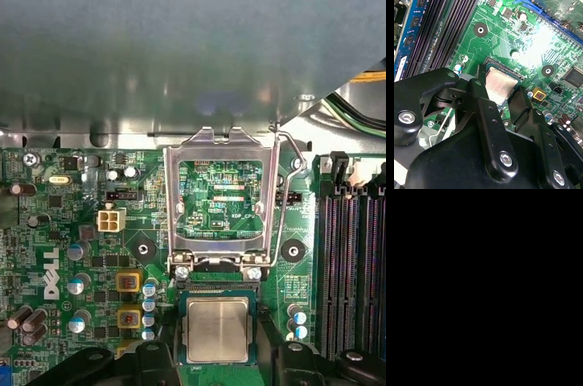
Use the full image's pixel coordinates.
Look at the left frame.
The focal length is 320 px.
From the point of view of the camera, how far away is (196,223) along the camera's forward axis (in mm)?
160

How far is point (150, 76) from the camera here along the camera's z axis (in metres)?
0.07

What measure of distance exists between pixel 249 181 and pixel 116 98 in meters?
0.09

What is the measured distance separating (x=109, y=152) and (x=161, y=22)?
0.379 feet

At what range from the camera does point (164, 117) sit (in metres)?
0.12

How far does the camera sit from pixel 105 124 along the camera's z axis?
140 millimetres

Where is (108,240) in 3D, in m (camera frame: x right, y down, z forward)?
(-0.042, 0.024, 0.160)

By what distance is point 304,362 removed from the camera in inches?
3.84

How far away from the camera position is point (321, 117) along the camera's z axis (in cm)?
16.6

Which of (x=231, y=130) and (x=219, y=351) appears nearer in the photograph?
(x=231, y=130)

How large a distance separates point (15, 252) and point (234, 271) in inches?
4.36

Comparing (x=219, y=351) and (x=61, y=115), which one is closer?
(x=61, y=115)

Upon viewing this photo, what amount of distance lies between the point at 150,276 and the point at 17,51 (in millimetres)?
122

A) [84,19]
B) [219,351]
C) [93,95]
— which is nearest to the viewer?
[84,19]

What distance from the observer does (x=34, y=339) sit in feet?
0.50

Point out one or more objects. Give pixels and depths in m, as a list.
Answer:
- cpu [219, 330]: 0.152 m
- raised load plate [219, 193]: 0.160 m
- green motherboard [62, 240]: 0.161 m

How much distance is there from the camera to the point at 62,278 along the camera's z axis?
162 mm

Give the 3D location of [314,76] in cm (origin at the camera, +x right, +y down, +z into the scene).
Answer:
(2.8, -2.7, 7.2)
